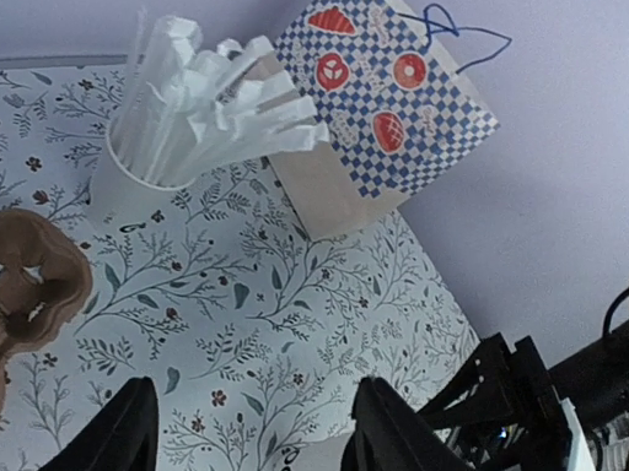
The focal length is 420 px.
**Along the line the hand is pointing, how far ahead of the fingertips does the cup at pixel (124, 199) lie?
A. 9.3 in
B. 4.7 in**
A.

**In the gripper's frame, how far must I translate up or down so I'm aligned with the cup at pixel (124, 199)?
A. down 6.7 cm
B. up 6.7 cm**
A.

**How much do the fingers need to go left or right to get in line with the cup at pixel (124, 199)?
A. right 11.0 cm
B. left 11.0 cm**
B.

